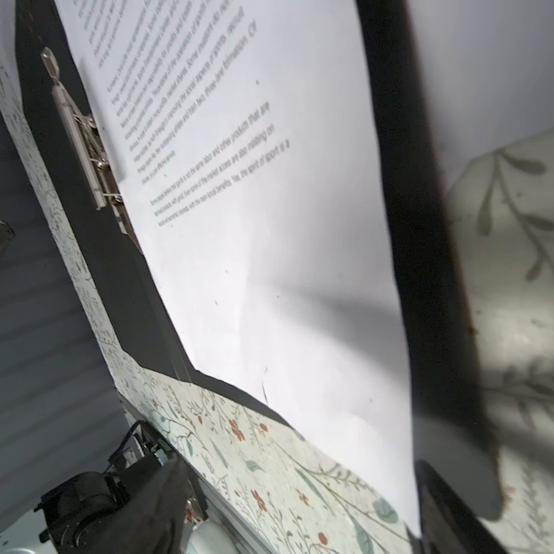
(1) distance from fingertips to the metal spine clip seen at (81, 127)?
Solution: The metal spine clip seen at (81, 127) sits 9.6 in from the gripper's fingertips.
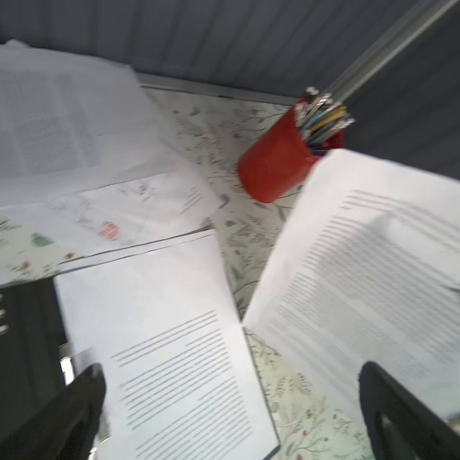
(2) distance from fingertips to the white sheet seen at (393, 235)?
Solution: The white sheet seen at (393, 235) sits 6.9 in from the gripper's fingertips.
